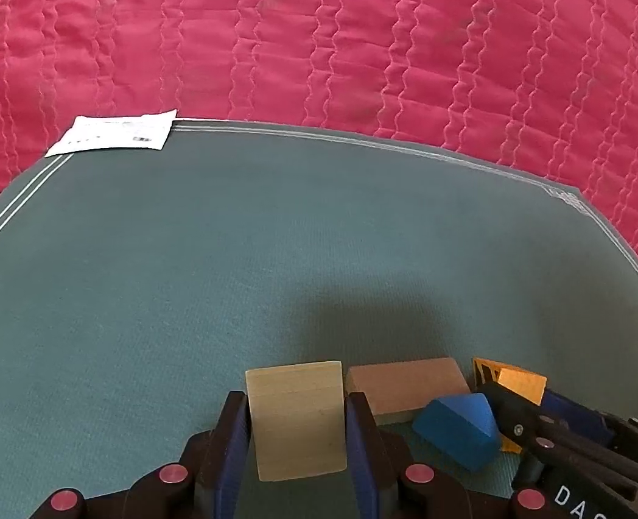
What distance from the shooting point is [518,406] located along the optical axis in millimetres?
132

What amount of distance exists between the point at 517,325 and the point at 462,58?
387 millimetres

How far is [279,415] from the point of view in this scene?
107mm

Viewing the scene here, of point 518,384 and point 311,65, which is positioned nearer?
point 518,384

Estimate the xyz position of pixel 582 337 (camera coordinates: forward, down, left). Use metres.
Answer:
(0.236, 0.054, -0.207)

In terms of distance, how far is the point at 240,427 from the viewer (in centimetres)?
9.4

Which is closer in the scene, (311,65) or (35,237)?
(35,237)

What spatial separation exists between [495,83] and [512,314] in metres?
0.379

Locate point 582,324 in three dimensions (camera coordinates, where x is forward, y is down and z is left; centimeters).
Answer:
(24.9, 4.6, -21.7)

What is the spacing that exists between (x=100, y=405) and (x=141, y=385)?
2.3 cm

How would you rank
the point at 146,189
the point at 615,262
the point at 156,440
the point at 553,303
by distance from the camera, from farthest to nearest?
the point at 615,262, the point at 146,189, the point at 553,303, the point at 156,440

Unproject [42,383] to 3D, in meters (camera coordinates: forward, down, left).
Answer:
(0.141, 0.057, 0.137)

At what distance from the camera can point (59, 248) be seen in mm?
222

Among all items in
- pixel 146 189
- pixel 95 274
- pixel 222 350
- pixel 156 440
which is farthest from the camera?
pixel 146 189

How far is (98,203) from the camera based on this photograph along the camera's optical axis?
10.72 inches

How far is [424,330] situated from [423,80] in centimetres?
38.4

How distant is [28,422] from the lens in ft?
0.406

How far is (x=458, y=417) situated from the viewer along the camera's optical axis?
138 millimetres

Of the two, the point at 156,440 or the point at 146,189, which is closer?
the point at 156,440

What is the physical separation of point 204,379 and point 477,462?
5.25 inches

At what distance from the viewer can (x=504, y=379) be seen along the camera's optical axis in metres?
0.156

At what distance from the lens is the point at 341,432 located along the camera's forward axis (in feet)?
0.358
